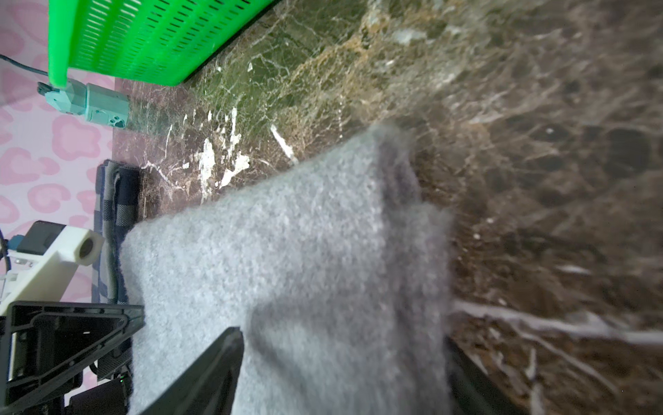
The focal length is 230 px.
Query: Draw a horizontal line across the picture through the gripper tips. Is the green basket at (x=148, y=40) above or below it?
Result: above
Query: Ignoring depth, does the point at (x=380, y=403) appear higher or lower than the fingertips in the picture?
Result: lower
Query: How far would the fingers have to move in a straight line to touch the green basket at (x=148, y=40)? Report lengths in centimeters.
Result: 23.6 centimeters
